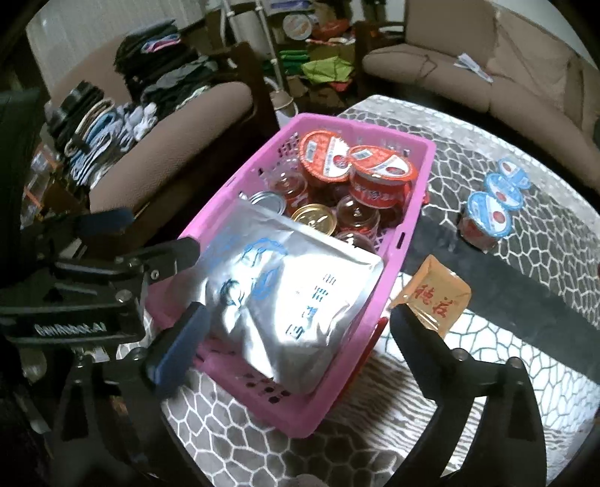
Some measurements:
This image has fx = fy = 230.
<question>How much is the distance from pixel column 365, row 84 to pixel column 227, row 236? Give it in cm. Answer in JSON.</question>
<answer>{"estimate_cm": 113.0}</answer>
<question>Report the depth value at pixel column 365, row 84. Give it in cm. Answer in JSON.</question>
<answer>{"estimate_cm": 92.9}</answer>
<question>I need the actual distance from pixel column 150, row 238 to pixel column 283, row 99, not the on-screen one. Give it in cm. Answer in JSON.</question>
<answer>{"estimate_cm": 90.7}</answer>
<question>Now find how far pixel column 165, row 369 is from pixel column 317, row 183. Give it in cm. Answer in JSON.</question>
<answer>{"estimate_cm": 24.3}</answer>
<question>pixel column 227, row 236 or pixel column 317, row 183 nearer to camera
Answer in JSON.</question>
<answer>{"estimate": "pixel column 227, row 236"}</answer>
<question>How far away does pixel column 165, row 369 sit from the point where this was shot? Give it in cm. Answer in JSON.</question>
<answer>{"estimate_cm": 6.1}</answer>
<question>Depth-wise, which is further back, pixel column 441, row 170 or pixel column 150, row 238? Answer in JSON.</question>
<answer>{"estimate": "pixel column 150, row 238"}</answer>
